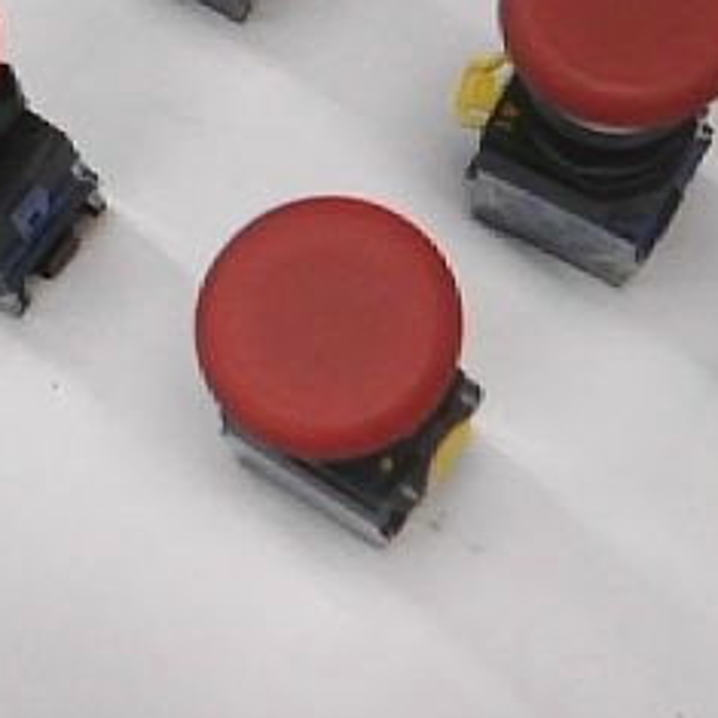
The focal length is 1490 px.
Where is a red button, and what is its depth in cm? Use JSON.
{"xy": [331, 319], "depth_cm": 21.2}
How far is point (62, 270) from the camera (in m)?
0.294
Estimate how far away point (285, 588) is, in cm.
27.5
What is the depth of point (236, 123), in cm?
30.1
